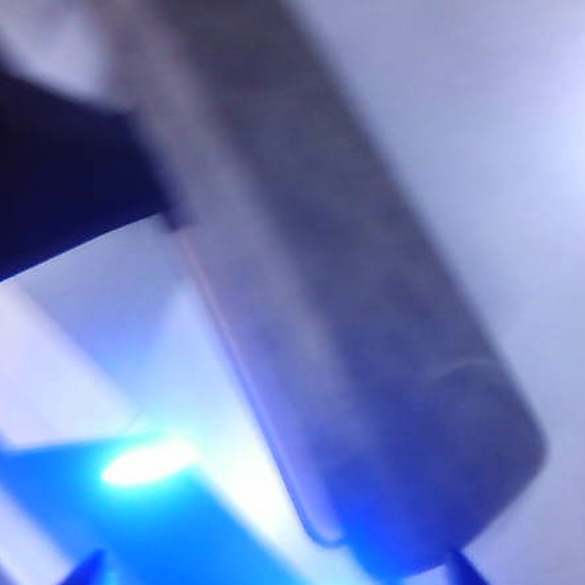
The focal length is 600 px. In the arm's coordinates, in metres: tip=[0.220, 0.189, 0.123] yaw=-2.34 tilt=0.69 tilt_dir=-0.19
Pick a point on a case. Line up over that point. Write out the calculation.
Case: pixel (434, 439)
Spot straight below the gripper: (418, 458)
Gap right in the picture: about 0.004 m
Gap up in the picture: about 0.005 m
Picture right, in the arm's axes = (cos(yaw), sin(yaw)) = (cos(-2.34), sin(-2.34)) = (-0.696, -0.718)
Picture up, in the arm's axes = (-sin(yaw), cos(yaw)) = (0.718, -0.696)
Move = gap right * picture right + gap up * picture up = 0.004 * (-0.696, -0.718) + 0.005 * (0.718, -0.696) = (0.001, -0.006) m
Target = tip + move = (0.220, 0.189) + (0.001, -0.006) = (0.221, 0.183) m
Length of the move = sqrt(0.001^2 + (-0.006)^2) = 0.006 m
Already lined up (within 0.02 m)? 0.006 < 0.02, so yes
